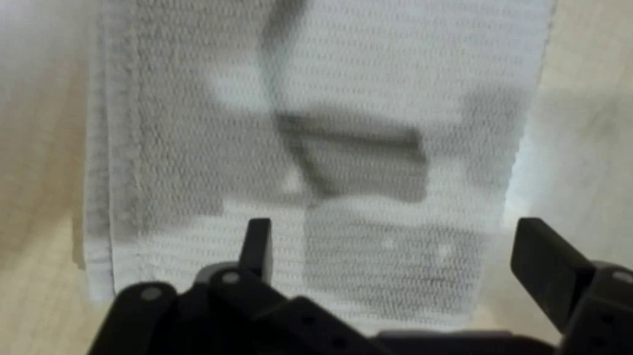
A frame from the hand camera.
[request] What distance is pixel (207, 65) from the camera at, in mm? Reply in plain English.
[reply] Pixel (207, 65) sits 188 millimetres from the camera.
[request] how far is pixel (621, 84) from pixel (249, 6) in real life
(in mm) Reply in plain English.
[reply] The Euclidean distance from pixel (249, 6) to pixel (621, 84) measures 172 millimetres.
[request] Estimate how far pixel (344, 68) lies from pixel (531, 331) in the physical scene. (in mm) Reply in plain English.
[reply] In the real scene, pixel (531, 331) and pixel (344, 68) are separated by 170 millimetres, point to point.
